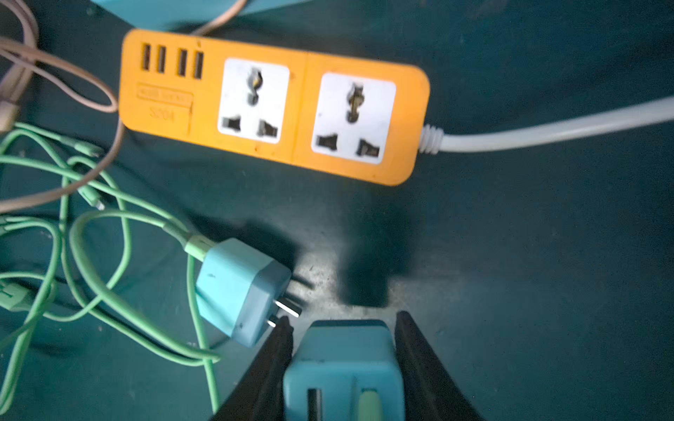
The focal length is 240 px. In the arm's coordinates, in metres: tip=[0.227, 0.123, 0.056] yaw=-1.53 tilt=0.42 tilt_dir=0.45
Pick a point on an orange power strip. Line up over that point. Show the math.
Orange power strip: at (326, 113)
Going straight down, the gripper lands at: (338, 332)
Gap right in the image ~ -0.010 m
Gap up in the image ~ 0.086 m
Image right, in the arm's axes = (cos(yaw), sin(yaw)) = (cos(-1.53), sin(-1.53)) = (0.041, -0.999)
Image up, in the arm's axes = (-sin(yaw), cos(yaw)) = (0.999, 0.041)
Move = gap right * image right + gap up * image up = -0.010 * (0.041, -0.999) + 0.086 * (0.999, 0.041) = (0.086, 0.014) m
Target = tip + move = (0.227, 0.123) + (0.086, 0.014) = (0.313, 0.137) m
Length of the move = sqrt(0.086**2 + 0.014**2) = 0.087 m
Lined up before the move (within 0.02 m)? 0.087 >= 0.02, so no
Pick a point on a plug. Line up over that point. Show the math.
Plug: at (242, 281)
Going straight down, the gripper lands at: (338, 332)
Gap right in the image ~ -0.059 m
Gap up in the image ~ 0.004 m
Image right, in the arm's axes = (cos(yaw), sin(yaw)) = (cos(-1.53), sin(-1.53)) = (0.041, -0.999)
Image up, in the arm's axes = (-sin(yaw), cos(yaw)) = (0.999, 0.041)
Move = gap right * image right + gap up * image up = -0.059 * (0.041, -0.999) + 0.004 * (0.999, 0.041) = (0.002, 0.059) m
Target = tip + move = (0.227, 0.123) + (0.002, 0.059) = (0.229, 0.182) m
Length of the move = sqrt(0.002**2 + 0.059**2) = 0.059 m
Lined up before the move (within 0.02 m)? 0.059 >= 0.02, so no
